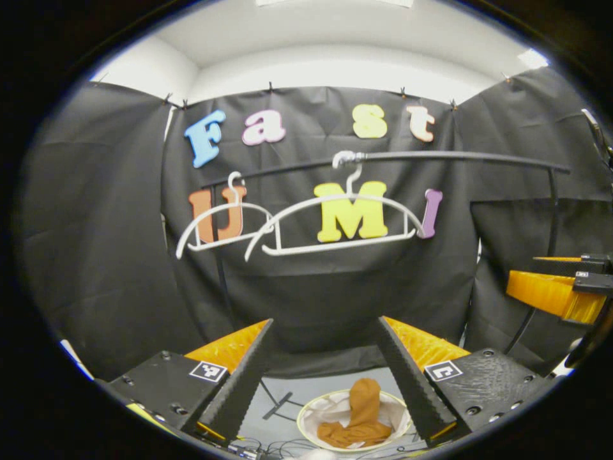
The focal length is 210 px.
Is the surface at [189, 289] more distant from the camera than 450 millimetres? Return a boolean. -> true
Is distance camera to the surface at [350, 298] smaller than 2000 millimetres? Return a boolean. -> true
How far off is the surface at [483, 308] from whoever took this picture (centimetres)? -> Maybe 70.9 centimetres.
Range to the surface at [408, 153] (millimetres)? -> Depth: 287 millimetres.
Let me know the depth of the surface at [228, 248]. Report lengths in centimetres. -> The camera is 88.6 centimetres from the surface at [228, 248].
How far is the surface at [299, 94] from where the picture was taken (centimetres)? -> Depth: 85.5 centimetres.
